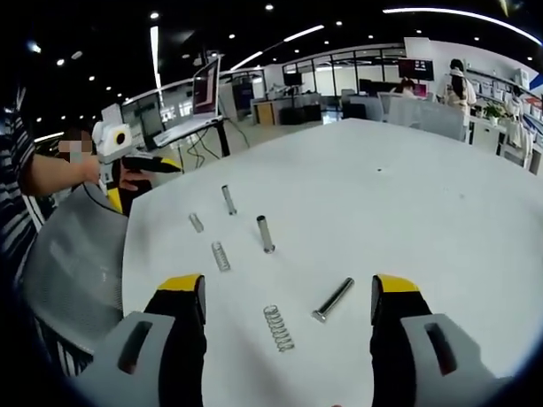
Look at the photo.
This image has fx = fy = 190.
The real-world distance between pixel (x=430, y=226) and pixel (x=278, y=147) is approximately 565 millimeters.
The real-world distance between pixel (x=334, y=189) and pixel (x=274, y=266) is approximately 206 millimeters.
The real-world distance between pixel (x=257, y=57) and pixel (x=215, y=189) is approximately 6205 millimeters.
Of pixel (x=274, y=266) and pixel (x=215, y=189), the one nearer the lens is pixel (x=274, y=266).
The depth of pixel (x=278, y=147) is 672 millimeters.
